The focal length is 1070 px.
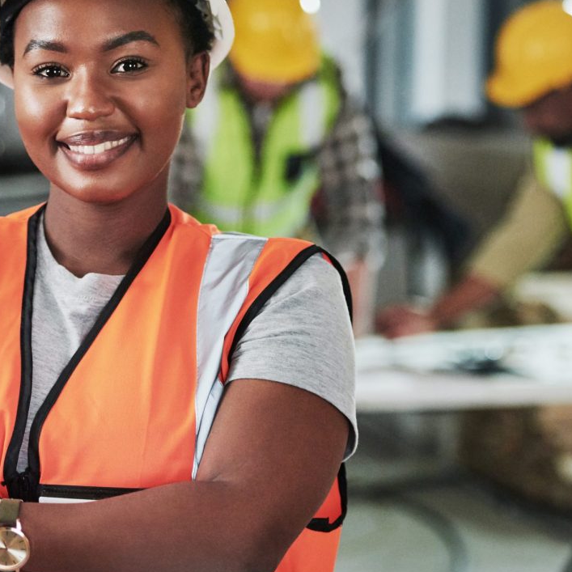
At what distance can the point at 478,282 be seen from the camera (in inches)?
143

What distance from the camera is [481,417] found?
4.91m

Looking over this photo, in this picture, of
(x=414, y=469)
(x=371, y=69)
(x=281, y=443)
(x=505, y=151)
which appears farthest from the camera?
(x=371, y=69)

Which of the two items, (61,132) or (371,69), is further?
(371,69)

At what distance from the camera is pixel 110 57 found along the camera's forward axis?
1134 millimetres

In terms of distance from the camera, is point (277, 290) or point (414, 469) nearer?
point (277, 290)

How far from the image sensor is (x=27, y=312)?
1.20m

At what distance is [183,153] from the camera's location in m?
3.31

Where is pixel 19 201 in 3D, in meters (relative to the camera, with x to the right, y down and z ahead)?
(-1.50, -0.47, 5.97)

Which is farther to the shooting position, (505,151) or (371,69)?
(371,69)

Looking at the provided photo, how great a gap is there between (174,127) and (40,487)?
41cm

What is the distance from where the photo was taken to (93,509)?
1066mm

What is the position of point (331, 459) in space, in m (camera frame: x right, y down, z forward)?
(0.05, 0.18, 1.15)

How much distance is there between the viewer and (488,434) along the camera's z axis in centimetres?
484

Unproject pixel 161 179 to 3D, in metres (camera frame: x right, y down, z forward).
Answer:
(-0.15, -0.13, 1.27)

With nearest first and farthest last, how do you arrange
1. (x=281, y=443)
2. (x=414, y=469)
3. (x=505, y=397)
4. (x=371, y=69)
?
1. (x=281, y=443)
2. (x=505, y=397)
3. (x=414, y=469)
4. (x=371, y=69)

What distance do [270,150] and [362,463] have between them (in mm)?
2333

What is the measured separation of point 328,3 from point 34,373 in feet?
24.4

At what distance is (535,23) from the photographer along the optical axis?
3.56m

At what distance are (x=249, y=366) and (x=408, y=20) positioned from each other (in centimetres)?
774

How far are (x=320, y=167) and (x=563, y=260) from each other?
105 inches

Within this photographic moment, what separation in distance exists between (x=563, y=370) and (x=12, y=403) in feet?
7.55

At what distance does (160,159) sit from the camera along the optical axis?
3.89ft
